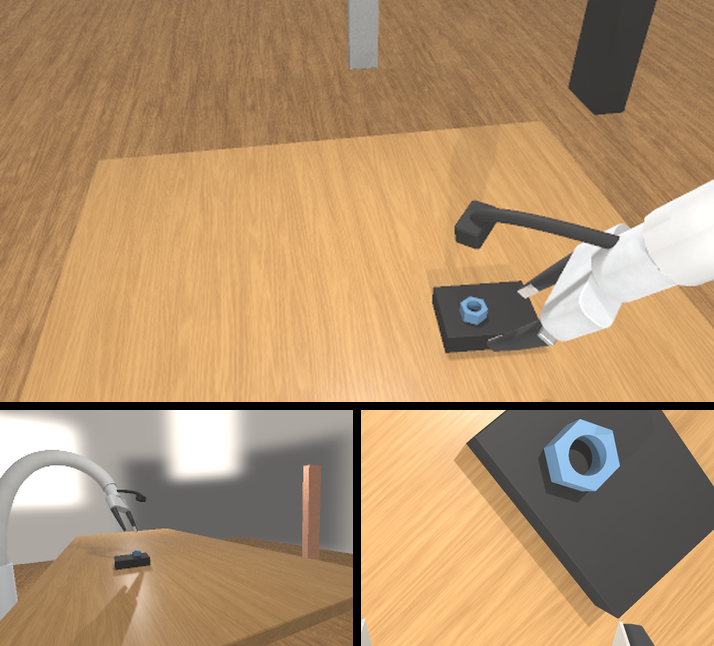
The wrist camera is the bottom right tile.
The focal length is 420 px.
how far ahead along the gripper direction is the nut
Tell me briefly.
Roughly 116mm ahead of the tips.
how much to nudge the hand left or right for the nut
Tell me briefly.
Close to 56mm to the right.
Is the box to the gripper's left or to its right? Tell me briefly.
Going by the photo, right.
